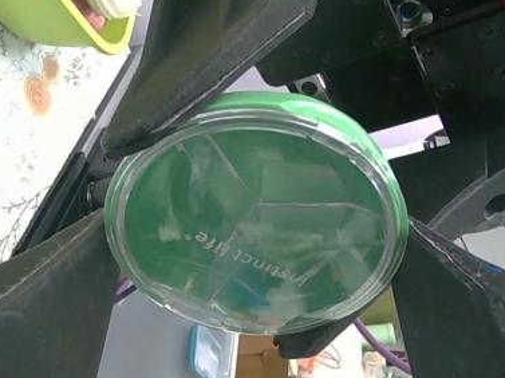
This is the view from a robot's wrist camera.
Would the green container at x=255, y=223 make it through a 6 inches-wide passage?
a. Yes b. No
a
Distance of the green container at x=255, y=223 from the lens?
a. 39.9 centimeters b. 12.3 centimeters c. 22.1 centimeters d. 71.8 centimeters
b
